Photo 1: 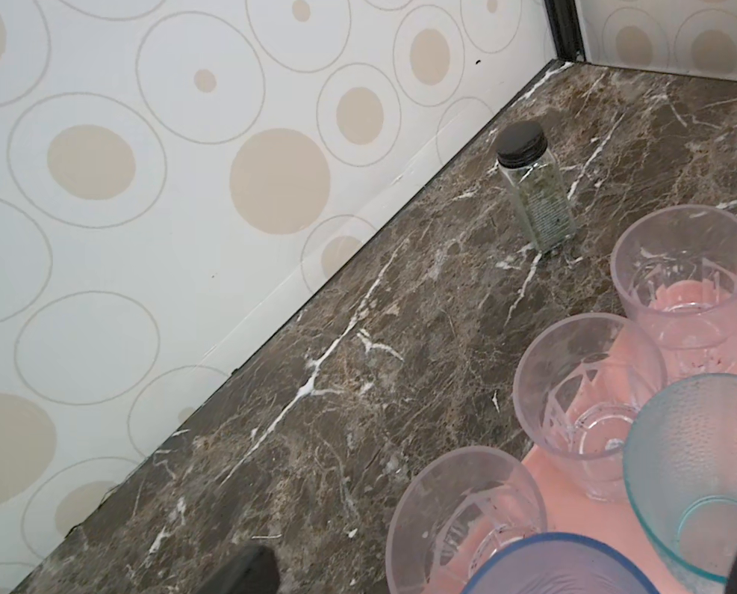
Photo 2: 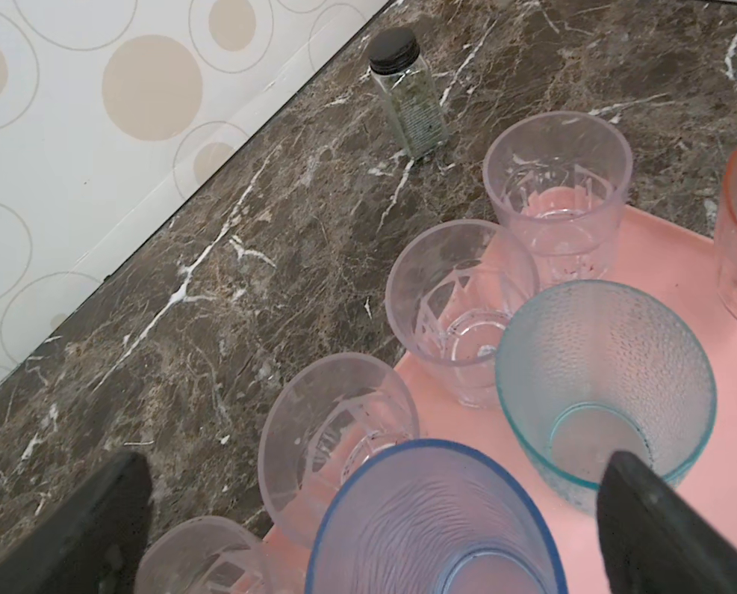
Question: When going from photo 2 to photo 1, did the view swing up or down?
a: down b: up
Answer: b

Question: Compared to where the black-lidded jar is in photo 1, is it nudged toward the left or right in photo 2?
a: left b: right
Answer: a

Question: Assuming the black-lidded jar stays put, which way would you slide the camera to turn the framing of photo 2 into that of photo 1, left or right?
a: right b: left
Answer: b

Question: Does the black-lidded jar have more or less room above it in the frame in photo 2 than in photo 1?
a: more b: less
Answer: b

